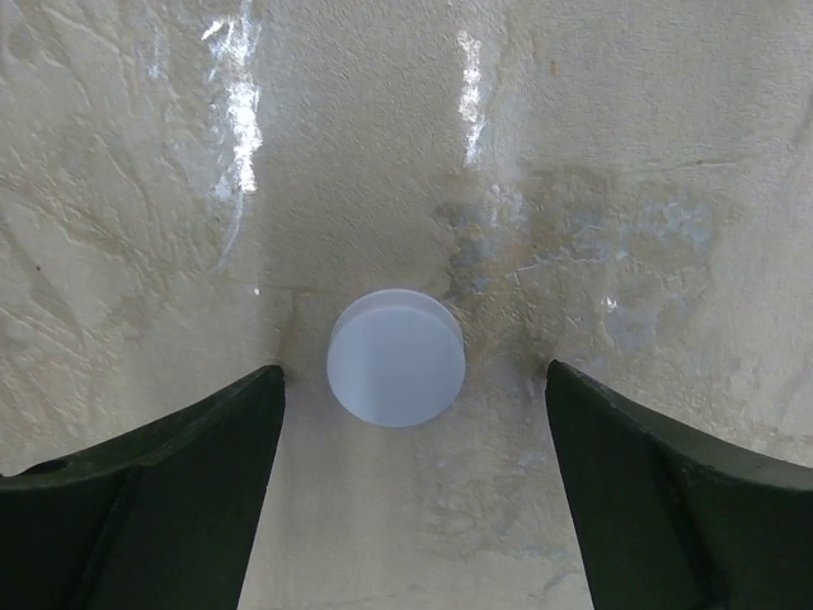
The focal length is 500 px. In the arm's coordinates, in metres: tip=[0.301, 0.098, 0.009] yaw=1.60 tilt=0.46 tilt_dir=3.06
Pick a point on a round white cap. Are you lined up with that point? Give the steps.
Round white cap: at (396, 355)
Spot straight below the gripper: (411, 372)
Offset right in the picture: about -0.005 m
Offset up in the picture: about 0.011 m
Picture right, in the arm's axes = (cos(yaw), sin(yaw)) = (cos(1.60), sin(1.60)) = (-0.029, 1.000)
Picture up, in the arm's axes = (-sin(yaw), cos(yaw)) = (-1.000, -0.029)
Move = offset right * picture right + offset up * picture up = -0.005 * (-0.029, 1.000) + 0.011 * (-1.000, -0.029) = (-0.011, -0.005) m
Goal = tip + move = (0.301, 0.098) + (-0.011, -0.005) = (0.290, 0.093) m
Length of the move = sqrt((-0.011)^2 + (-0.005)^2) = 0.012 m
Lined up (within 0.02 m)? 0.012 < 0.02, so yes
